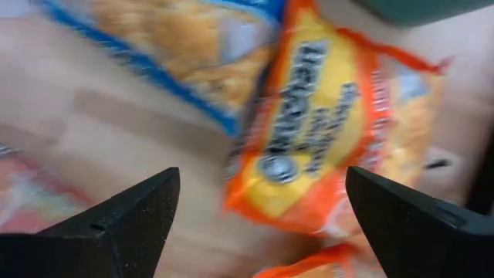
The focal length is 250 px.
claw tip to the orange packet located at (324, 131) distance = 2 in
